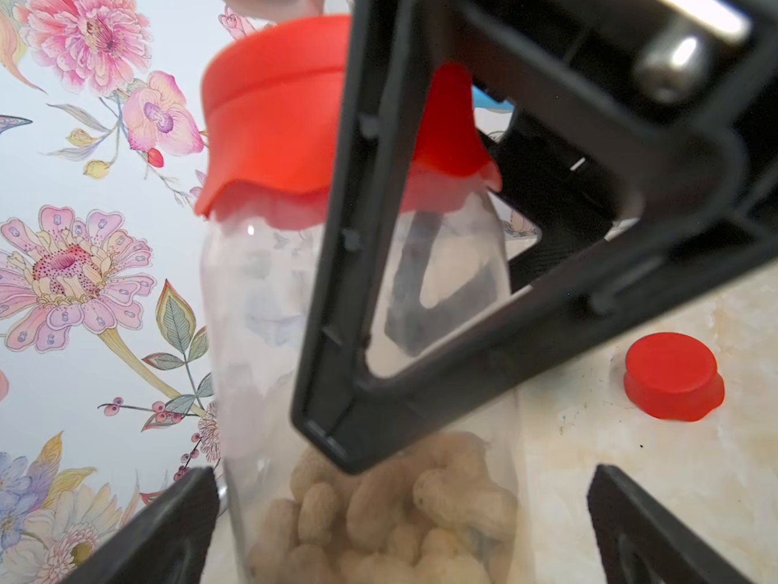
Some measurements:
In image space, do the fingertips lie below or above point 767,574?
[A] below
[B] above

[B]

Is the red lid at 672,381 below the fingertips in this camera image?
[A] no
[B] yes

[A]

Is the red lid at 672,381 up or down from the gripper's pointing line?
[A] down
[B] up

[A]

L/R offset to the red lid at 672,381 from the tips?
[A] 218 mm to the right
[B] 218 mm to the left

[A]

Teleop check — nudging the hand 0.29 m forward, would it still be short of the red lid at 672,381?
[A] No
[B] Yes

[A]

